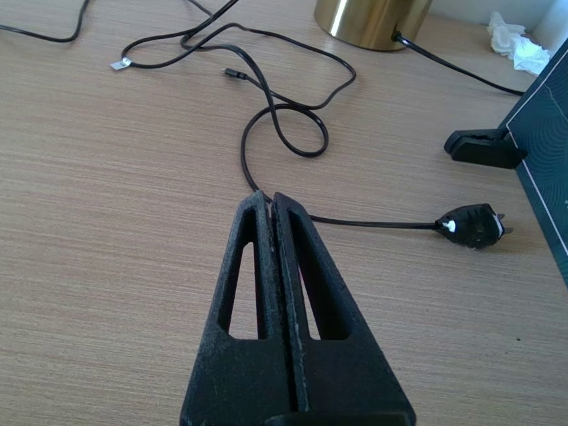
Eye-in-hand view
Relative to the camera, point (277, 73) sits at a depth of 42.3 cm.
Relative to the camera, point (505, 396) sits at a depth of 26.8 cm.
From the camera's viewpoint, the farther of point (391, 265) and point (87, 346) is point (391, 265).
